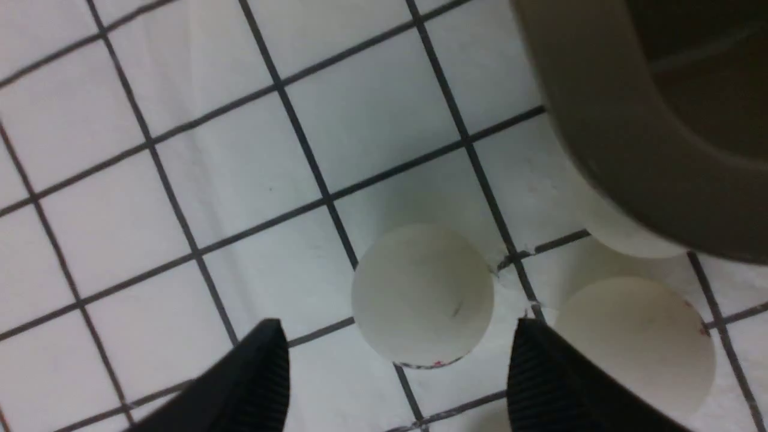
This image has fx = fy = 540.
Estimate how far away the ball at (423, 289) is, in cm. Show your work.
True size ≈ 3.9 cm
Edges: (404, 226), (447, 365)
Size in pixels = √((447 − 404)² + (365 − 226)²) = 145 px
Depth = focal length × true size / size in pixels = 540 × 3.9 / 145 = 14.5 cm
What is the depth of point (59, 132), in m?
0.180
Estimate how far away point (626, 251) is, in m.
0.148
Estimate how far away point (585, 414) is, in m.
0.079
